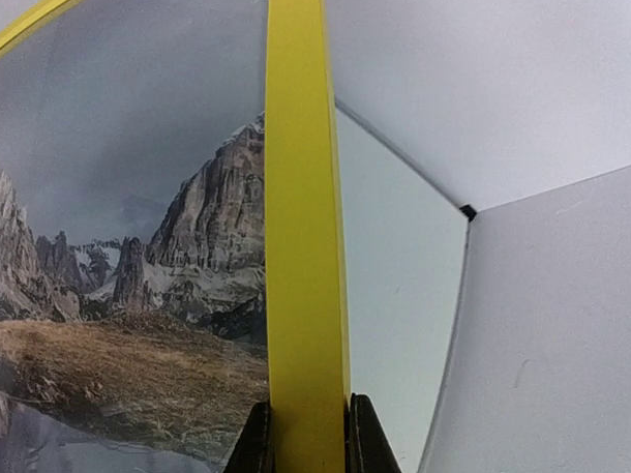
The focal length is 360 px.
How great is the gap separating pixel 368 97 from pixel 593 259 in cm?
40.9

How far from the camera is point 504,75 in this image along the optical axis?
1.242 feet

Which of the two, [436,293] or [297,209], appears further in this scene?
[436,293]

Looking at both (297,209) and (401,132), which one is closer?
(297,209)

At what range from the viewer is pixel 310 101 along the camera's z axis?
11.0cm

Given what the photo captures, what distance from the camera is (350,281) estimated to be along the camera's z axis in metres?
0.42

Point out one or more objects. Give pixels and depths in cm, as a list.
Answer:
- yellow rail [303,245]: 9.8 cm

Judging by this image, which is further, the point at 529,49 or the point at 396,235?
the point at 396,235

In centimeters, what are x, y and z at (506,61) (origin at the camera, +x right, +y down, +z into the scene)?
(23.7, -21.6, 36.1)

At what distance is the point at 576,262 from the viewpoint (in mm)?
431

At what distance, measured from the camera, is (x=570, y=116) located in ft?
1.27

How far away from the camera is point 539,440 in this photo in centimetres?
34.9

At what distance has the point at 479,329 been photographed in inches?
20.63

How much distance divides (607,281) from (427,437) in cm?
34.1

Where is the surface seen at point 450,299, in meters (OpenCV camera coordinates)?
(0.215, 0.100, 0.532)

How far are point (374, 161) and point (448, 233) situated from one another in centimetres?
18.3

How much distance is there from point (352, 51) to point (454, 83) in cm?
14.2

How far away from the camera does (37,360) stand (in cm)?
11.3
